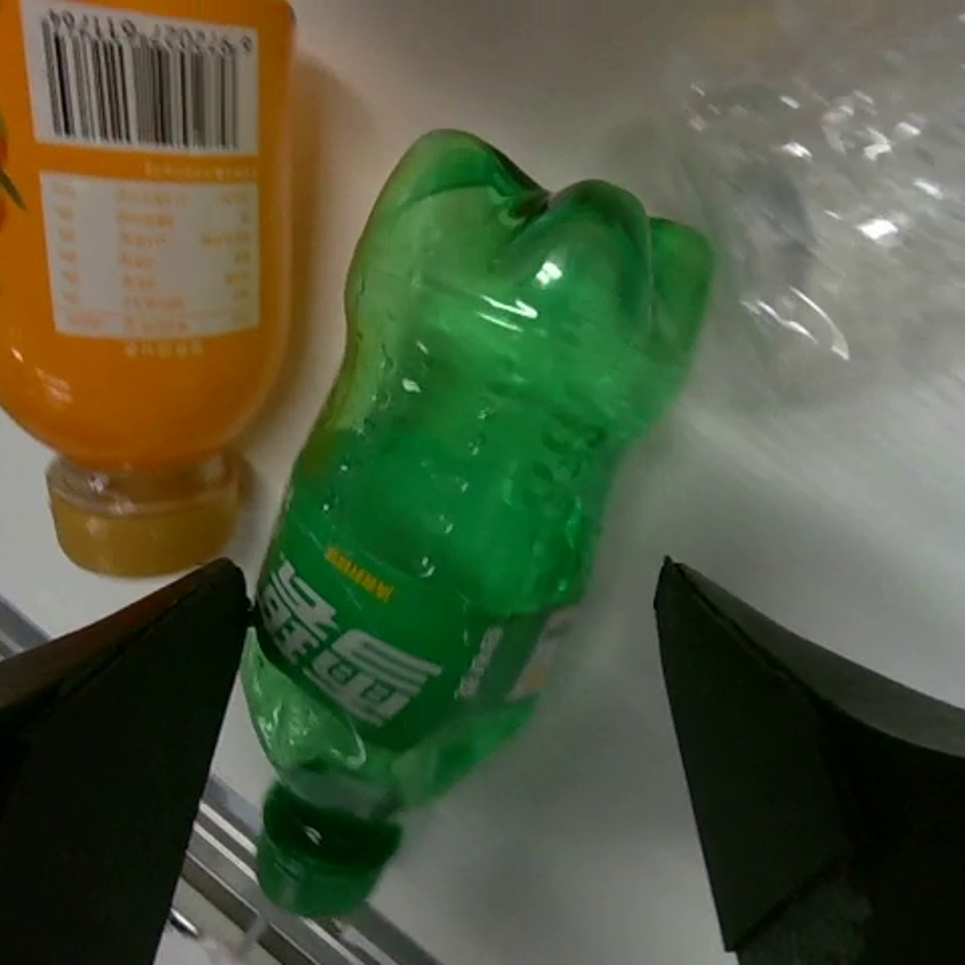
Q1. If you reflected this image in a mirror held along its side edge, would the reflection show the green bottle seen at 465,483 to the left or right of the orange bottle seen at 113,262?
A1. Left

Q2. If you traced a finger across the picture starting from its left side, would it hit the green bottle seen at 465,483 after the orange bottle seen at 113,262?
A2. Yes

